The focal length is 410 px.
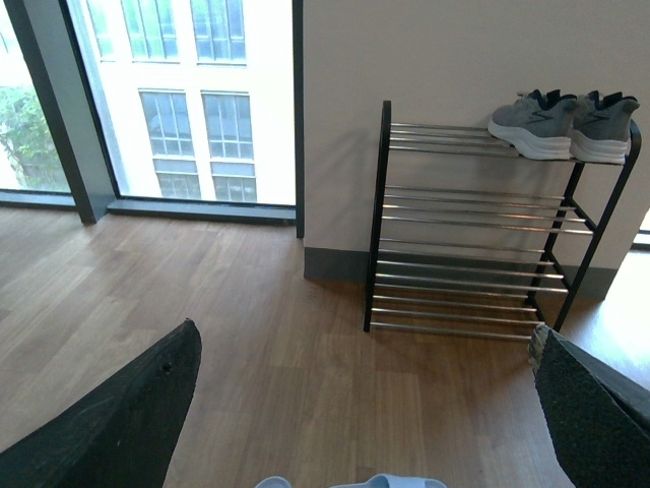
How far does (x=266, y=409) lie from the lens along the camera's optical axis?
80.8 centimetres

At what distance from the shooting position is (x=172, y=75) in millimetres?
1420

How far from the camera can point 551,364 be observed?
90 mm

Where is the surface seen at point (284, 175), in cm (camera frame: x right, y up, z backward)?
(-15.1, 28.5, -155.7)

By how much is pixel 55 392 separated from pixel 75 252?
2.008 ft

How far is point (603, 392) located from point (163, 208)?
1.639 metres

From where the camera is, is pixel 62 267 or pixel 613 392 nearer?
pixel 613 392

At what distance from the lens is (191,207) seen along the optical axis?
5.121ft

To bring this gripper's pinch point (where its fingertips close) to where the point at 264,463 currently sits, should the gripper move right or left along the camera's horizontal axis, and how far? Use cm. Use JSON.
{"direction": "left", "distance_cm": 11.5}

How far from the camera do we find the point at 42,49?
1.273 m

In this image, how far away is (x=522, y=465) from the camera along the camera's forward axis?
718 mm

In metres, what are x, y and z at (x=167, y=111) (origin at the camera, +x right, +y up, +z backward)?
(-0.582, 0.511, -1.492)

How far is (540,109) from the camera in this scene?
73.8cm

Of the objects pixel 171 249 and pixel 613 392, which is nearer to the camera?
pixel 613 392

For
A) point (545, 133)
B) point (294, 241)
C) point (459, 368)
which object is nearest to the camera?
point (545, 133)

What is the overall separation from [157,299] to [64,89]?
0.851m

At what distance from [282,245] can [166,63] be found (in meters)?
0.759

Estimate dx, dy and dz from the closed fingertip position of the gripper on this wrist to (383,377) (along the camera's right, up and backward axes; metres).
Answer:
(0.118, -0.253, -0.767)

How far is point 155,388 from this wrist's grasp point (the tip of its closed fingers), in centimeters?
4.8

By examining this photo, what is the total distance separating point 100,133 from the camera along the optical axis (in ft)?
5.051

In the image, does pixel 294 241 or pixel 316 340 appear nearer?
pixel 316 340

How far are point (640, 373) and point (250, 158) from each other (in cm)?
133.1

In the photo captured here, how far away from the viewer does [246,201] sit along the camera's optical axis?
164.2 centimetres

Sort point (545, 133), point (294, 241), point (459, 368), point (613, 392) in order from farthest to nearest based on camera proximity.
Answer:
point (294, 241) > point (459, 368) > point (545, 133) > point (613, 392)

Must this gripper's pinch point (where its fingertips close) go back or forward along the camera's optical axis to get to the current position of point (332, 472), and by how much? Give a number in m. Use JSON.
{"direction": "forward", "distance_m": 0.606}

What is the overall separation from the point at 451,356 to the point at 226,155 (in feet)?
3.607

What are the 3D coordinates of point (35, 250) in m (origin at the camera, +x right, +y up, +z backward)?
(-0.975, -0.003, -1.353)
